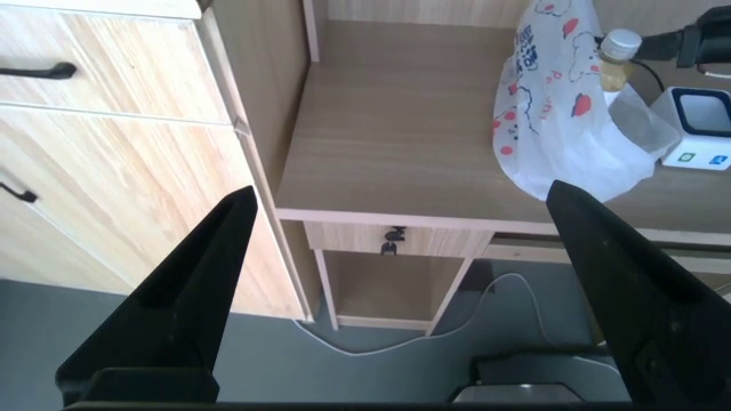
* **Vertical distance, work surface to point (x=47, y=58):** 7.2 inches
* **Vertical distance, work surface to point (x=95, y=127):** 3.3 inches
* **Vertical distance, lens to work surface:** 17.0 inches
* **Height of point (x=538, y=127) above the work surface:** 2.6 inches
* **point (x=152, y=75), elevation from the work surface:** 6.8 inches
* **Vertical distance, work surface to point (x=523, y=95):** 3.0 inches
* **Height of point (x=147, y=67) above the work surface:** 7.2 inches
